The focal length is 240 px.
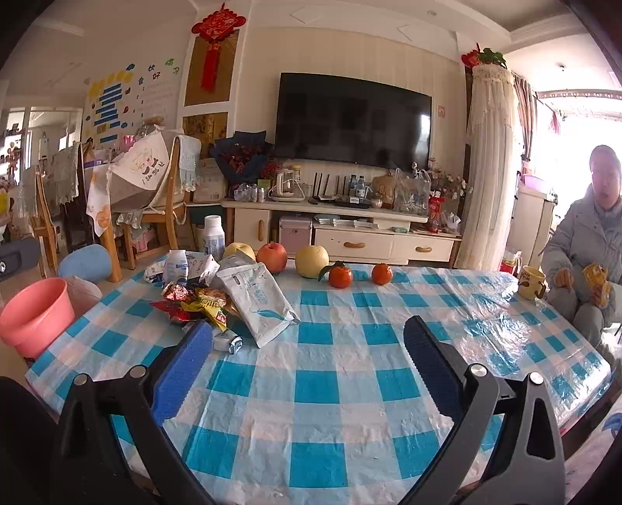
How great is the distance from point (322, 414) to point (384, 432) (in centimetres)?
7.7

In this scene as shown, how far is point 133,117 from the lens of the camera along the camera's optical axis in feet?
5.038

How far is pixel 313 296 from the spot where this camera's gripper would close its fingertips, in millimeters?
369

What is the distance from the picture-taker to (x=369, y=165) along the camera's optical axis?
5.584ft

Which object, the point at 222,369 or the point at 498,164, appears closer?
the point at 222,369

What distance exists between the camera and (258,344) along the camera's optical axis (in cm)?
33.4

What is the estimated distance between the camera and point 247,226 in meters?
1.587

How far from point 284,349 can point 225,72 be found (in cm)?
205.3

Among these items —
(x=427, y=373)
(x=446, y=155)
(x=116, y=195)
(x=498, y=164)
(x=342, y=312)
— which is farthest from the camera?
(x=446, y=155)

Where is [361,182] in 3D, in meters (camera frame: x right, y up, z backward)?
(0.406, 0.529, -1.694)

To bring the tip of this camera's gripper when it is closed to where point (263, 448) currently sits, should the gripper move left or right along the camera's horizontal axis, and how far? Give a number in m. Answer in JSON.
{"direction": "left", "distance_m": 0.047}

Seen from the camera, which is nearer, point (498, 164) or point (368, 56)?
point (498, 164)

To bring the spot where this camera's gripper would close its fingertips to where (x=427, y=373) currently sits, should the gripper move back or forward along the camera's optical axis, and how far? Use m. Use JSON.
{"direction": "back", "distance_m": 0.047}

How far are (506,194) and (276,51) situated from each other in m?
2.123

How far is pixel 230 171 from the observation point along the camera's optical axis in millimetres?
1523

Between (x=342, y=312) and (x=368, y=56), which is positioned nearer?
(x=342, y=312)

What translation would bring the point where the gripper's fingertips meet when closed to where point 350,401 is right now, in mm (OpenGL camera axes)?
(53, -148, -123)

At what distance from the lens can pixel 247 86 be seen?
1500mm

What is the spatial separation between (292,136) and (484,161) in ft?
4.896

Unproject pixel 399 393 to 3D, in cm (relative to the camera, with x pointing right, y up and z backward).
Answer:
(12.2, -18.6, -26.0)

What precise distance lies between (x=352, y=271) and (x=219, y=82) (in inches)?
73.38

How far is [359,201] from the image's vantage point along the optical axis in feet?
5.342

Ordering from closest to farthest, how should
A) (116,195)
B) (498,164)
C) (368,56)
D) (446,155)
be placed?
(116,195)
(498,164)
(368,56)
(446,155)

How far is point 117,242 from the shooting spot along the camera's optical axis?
1.369 meters

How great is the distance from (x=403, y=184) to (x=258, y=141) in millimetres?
1118

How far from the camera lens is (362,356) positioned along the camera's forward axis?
0.332m

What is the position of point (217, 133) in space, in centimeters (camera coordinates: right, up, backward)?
(-71.6, 95.6, -163.3)
